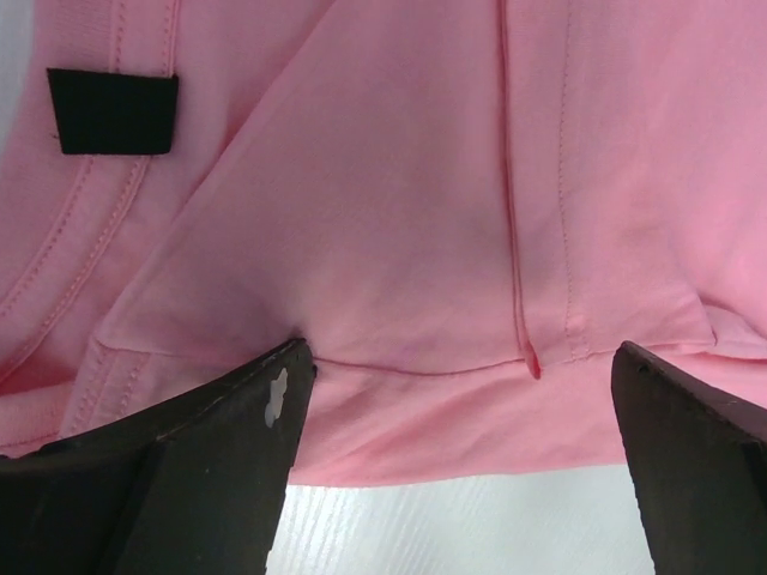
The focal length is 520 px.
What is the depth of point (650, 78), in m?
0.154
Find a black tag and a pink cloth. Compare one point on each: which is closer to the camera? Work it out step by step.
Black tag: pixel (113, 110), depth ≈ 10.3 cm
Pink cloth: pixel (418, 180), depth ≈ 14.0 cm
Depths: 10.3 < 14.0
Answer: black tag
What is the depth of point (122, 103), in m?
0.103
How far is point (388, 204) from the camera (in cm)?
14.0
